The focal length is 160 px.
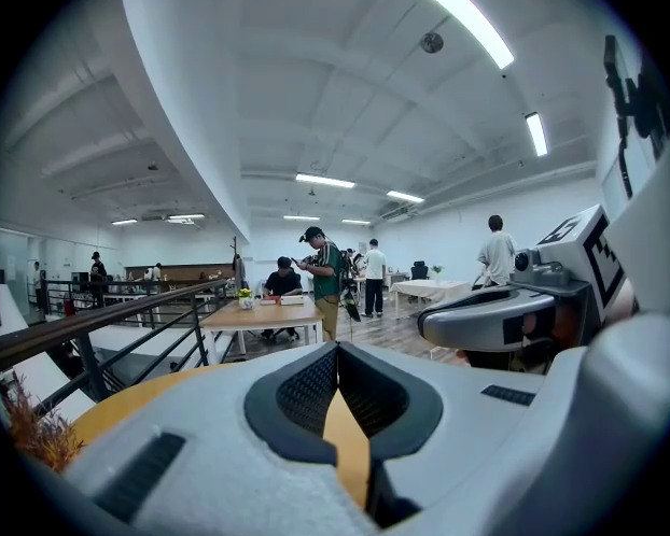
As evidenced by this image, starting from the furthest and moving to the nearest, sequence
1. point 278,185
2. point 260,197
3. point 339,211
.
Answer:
point 339,211 > point 260,197 > point 278,185

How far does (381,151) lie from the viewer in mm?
3097

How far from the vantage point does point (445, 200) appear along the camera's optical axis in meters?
4.18

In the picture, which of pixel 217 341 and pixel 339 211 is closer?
pixel 217 341

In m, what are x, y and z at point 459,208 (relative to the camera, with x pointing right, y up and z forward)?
(3.860, 1.831, 4.110)

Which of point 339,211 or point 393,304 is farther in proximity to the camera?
point 339,211

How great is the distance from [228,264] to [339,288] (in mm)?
5590

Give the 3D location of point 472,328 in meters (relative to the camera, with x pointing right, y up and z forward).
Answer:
(0.092, -0.042, 0.086)

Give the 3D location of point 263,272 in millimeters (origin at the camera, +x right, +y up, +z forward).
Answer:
(-2769, -199, 5992)

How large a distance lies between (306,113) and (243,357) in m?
3.89

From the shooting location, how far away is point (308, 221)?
6428mm

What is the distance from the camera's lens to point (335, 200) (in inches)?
215.47

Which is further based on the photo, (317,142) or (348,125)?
(317,142)

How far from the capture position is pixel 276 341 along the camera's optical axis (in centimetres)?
242.5

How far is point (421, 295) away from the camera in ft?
8.38

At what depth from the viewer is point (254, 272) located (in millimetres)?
5896

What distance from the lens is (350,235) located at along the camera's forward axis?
651.5cm

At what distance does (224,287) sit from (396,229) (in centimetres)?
628.4

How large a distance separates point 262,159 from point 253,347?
148.46 inches

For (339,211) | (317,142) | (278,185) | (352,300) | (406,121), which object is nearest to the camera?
(352,300)

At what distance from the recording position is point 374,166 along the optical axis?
12.003ft

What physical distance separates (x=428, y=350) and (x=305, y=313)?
1741 millimetres

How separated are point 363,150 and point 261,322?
3.77 m
